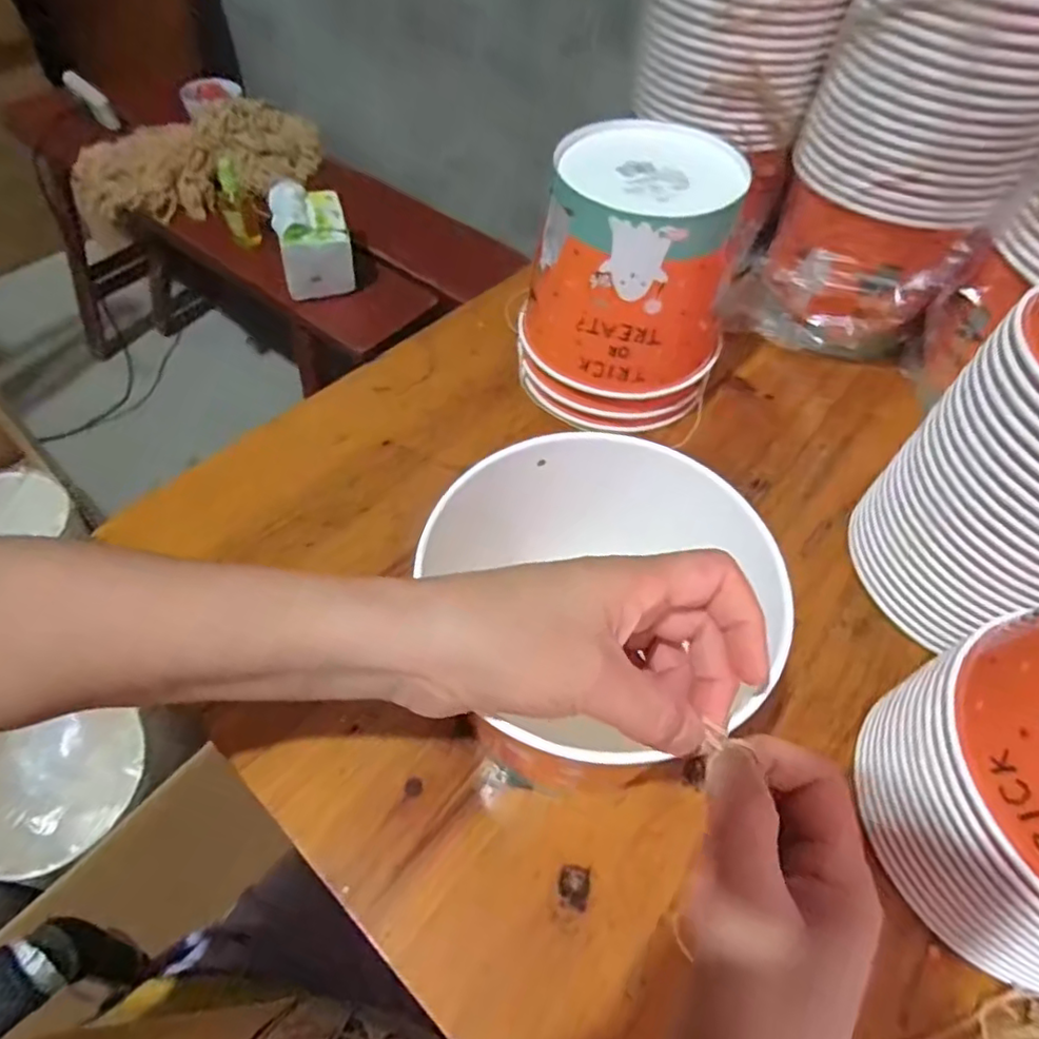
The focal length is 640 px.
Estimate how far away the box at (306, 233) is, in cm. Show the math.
Edge pixels: (288, 179), (320, 300)
Physical size ≈ 17.8 cm
Apparent size = √((320 - 288)² + (300 - 179)²) = 125 px
Distance from the camera = focal length × physical size / apparent size = 640 × 17.8 / 125 = 91.1 cm
